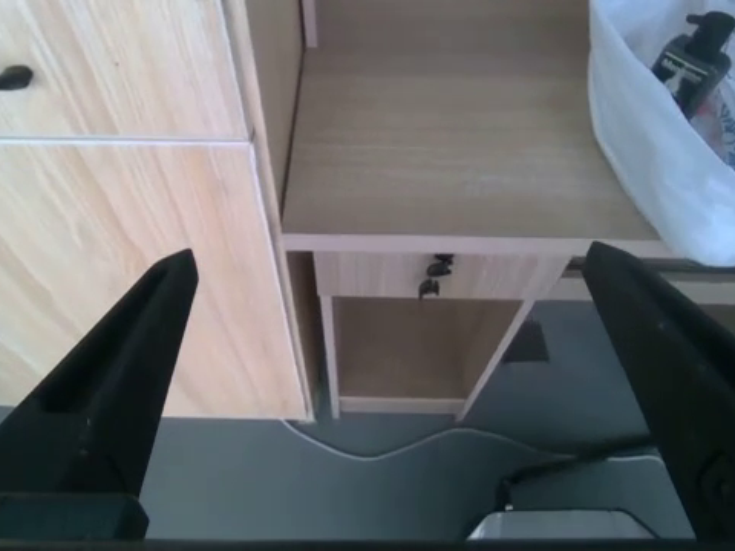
If you measured straight from the drawers at pixel (5, 153) to point (623, 51) with a ruler, what would you get in m?
Approximately 0.580 meters.
From the camera's point of view, which is nearer: point (656, 479) or point (8, 126)?
Point (8, 126).
Farther one, the drawers at pixel (5, 153) or point (233, 391)?
Point (233, 391).
distance from camera to point (441, 489) in m?
Approximately 1.026 meters.
Need the closer of point (307, 467) and point (623, 51) to the camera.
Point (623, 51).
Point (190, 222) is how far from the camera in m?
Approximately 0.494 meters.
